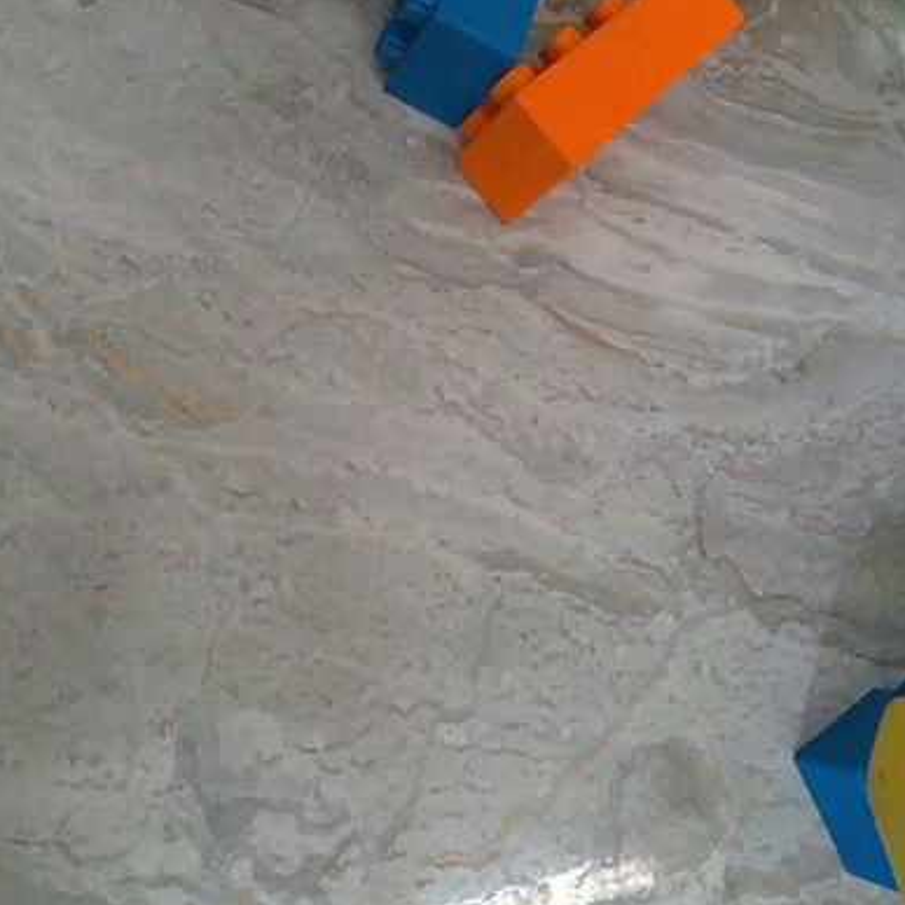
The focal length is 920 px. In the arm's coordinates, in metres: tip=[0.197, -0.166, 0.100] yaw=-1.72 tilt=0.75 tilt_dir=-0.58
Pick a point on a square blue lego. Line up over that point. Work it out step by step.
Square blue lego: at (452, 36)
Spot straight below the gripper: (241, 688)
Error right in the picture ≈ 0.030 m
Error up in the picture ≈ 0.125 m
Picture right, in the arm's axes = (cos(yaw), sin(yaw)) = (cos(-1.72), sin(-1.72)) = (-0.149, -0.989)
Picture up, in the arm's axes = (-sin(yaw), cos(yaw)) = (0.989, -0.149)
Move = error right × picture right + error up × picture up = 0.030 × (-0.149, -0.989) + 0.125 × (0.989, -0.149) = (0.119, -0.048) m
Target = tip + move = (0.197, -0.166) + (0.119, -0.048) = (0.316, -0.214) m
Length of the move = √(0.119² + (-0.048)²) = 0.128 m
Lined up before the move (within 0.02 m)? 0.128 ≥ 0.02, so no
